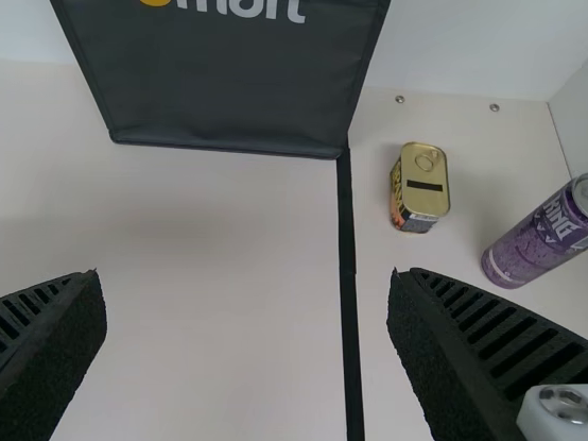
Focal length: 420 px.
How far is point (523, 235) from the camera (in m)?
0.421
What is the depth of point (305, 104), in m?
0.466
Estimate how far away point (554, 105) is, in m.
0.607
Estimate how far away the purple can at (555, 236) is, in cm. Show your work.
Physical size ≈ 5.9 cm
Edges: (538, 206), (568, 259)
Size in pixels = √((568 - 538)² + (259 - 206)²) = 61 px
Depth = focal length · physical size / size in pixels = 420 · 5.9 / 61 = 40.6 cm
